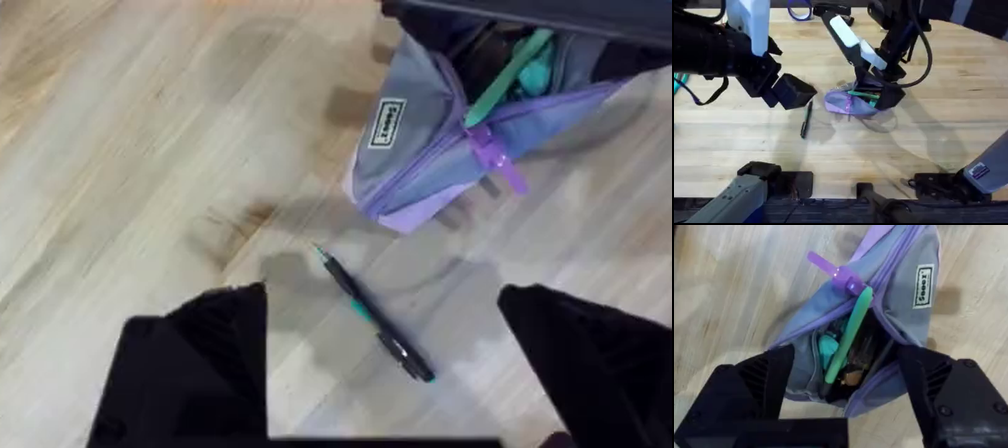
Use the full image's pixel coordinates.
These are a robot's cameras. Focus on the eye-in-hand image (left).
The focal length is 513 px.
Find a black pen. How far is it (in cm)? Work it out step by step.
Pixel: (376, 317)
Edge pixels: (317, 247), (428, 382)
Apparent size = sqrt((428 - 317)**2 + (382 - 247)**2) = 175 px
Real size ~ 14.1 cm
Distance from the camera = focal length * real size / apparent size = 513 * 14.1 / 175 = 41.3 cm
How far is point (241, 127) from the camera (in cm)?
44.3
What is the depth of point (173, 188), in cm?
45.2
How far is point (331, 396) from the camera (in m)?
0.43
